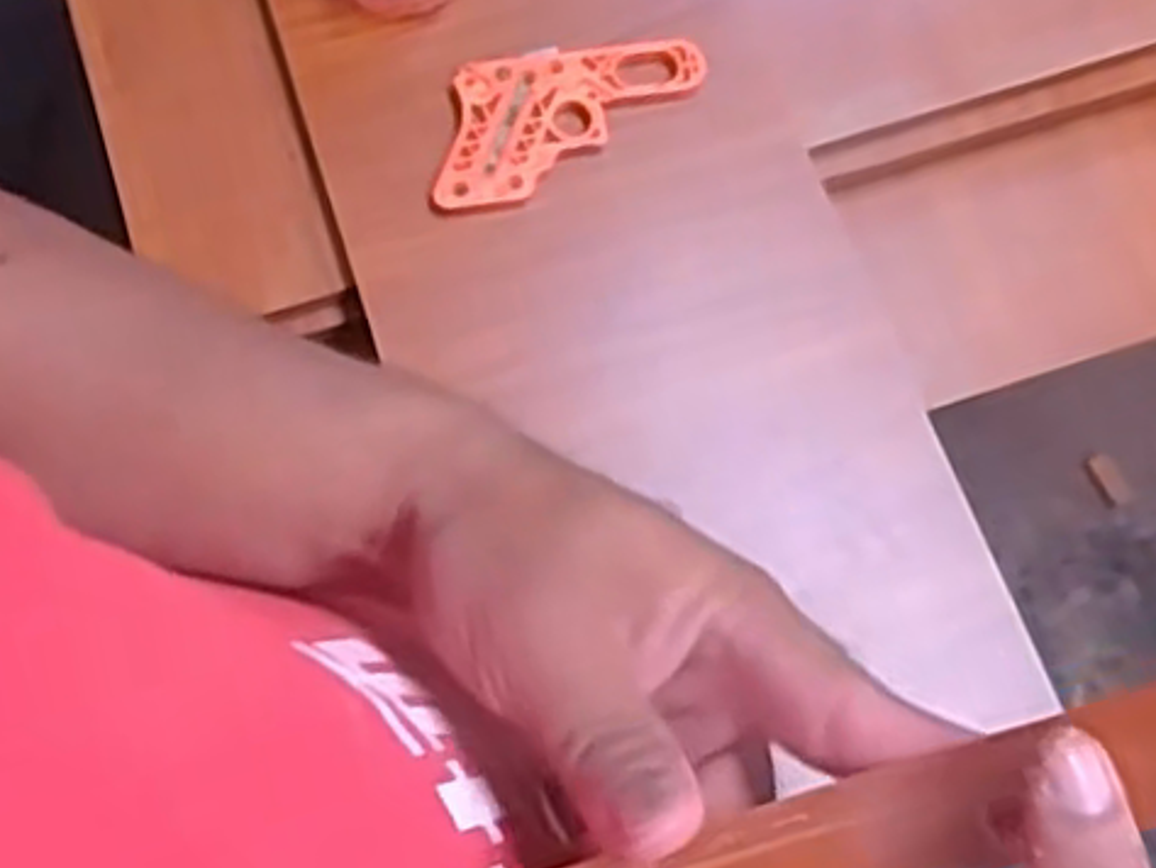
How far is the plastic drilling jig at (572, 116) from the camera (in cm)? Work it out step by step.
Edge pixels: (456, 119), (706, 78)
Actual size ≈ 15.8 cm
Apparent size = √((706 - 456)² + (119 - 78)²) = 253 px
Focal length ≈ 1410 px
Depth = focal length · actual size / apparent size = 1410 · 15.8 / 253 = 88.1 cm
